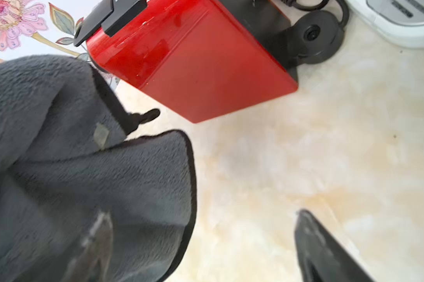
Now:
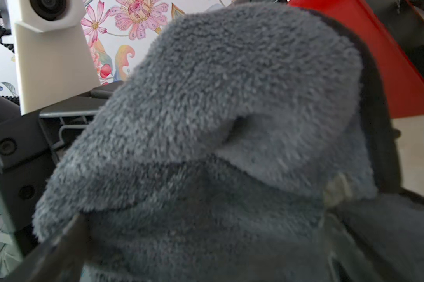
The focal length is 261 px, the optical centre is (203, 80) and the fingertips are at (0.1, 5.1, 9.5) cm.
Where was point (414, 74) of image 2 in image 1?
[271, 61]
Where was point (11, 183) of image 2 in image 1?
out of view
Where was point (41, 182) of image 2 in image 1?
out of view
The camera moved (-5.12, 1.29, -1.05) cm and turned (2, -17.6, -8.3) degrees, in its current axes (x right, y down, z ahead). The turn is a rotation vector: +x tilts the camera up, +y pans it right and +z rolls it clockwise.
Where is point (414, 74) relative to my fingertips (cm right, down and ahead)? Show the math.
Same point in image 1: (271, 61)
Lens distortion: small
Without the rotation = (271, 61) rotated by (-2, 17.6, 8.3) degrees = (369, 86)
Shift in x = 369 - 414 = -45 px
Pixels from centre = 369 - 203 = 166 px
Depth = (focal length * move right - pixels from centre * move ahead) / shift = (261 * (-5.12) - 166 * (-1.05)) / (-45) = (-1336.32 - (-174.3)) / (-45) = -1162.02 / (-45) = 25.8 cm
Right of the camera = (x - centre x) * depth / focal length = (414 - 203) * 25.8 / 261 = 20.9 cm
Down from the camera = (y - centre y) * depth / focal length = (74 - 80) * 25.8 / 261 = -0.6 cm
From the fingertips = (right, down, depth) - fingertips = (20.9, -0.6, 25.8) - (0.1, 5.1, 9.5) = (20.8, -5.7, 16.3) cm
Between the fingers? no
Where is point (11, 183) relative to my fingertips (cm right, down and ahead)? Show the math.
Same point in image 1: out of view, so can't triangulate
Depth by eye ~ 12.1 cm
Right of the camera ~ -8.9 cm
Down from the camera ~ 4.5 cm
From the fingertips = (right, down, depth) - fingertips = (-8.9, 4.5, 12.1) - (0.1, 5.1, 9.5) = (-9.0, -0.6, 2.6) cm
Between the fingers? no
